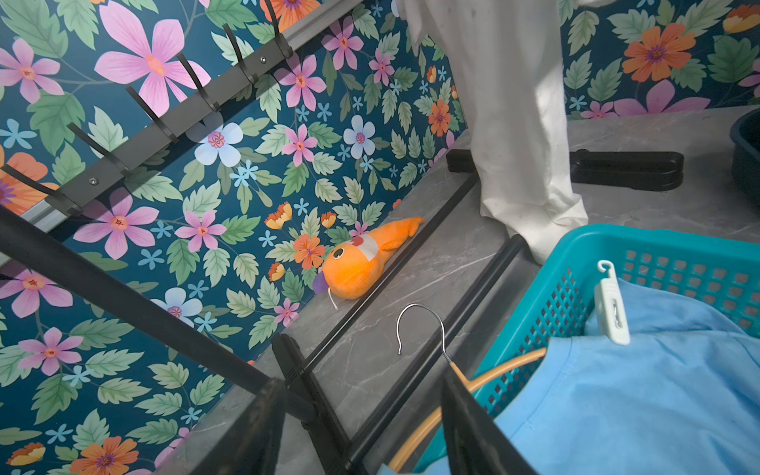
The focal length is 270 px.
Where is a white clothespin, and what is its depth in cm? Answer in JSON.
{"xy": [611, 306], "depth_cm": 23.8}
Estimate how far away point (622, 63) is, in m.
0.51
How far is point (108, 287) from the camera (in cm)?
20.4
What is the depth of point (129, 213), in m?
0.41
